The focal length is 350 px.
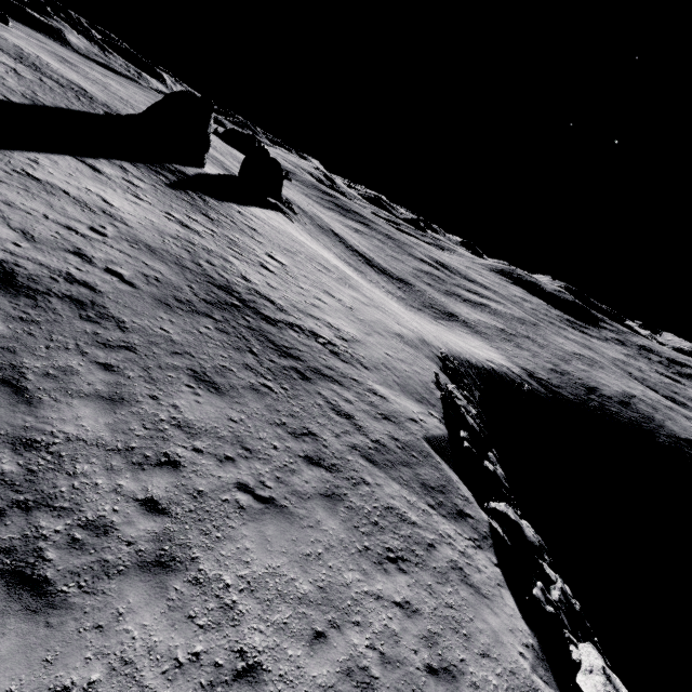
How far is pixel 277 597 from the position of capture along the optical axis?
6.47 m

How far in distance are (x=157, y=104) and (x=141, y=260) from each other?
3004cm

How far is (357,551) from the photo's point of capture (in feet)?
26.5

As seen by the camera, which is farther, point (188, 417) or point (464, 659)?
point (188, 417)

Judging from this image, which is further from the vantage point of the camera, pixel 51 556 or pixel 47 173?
pixel 47 173

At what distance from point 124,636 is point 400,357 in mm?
17488

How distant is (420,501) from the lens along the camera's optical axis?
10.9m

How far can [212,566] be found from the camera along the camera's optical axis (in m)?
6.39

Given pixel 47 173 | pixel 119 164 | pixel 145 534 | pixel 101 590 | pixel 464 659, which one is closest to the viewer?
pixel 101 590

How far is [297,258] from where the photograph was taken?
91.4ft

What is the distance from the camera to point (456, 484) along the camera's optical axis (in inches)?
498

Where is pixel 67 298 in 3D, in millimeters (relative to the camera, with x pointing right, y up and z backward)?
(-8229, 1390, -10227)

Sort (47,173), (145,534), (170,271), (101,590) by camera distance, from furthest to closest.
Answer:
(47,173) → (170,271) → (145,534) → (101,590)

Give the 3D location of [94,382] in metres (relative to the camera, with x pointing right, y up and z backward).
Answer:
(-6.11, -0.88, -8.41)

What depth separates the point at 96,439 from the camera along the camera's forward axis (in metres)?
7.28

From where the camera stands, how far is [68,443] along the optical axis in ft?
22.7

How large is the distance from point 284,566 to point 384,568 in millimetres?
2484

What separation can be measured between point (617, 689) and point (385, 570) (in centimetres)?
589

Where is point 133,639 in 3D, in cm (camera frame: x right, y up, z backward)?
(-312, -431, -508)

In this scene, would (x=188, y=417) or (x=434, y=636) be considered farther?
(x=188, y=417)

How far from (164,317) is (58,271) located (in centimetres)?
332

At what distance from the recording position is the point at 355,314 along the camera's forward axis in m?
23.4

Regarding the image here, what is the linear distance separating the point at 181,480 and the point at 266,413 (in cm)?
339
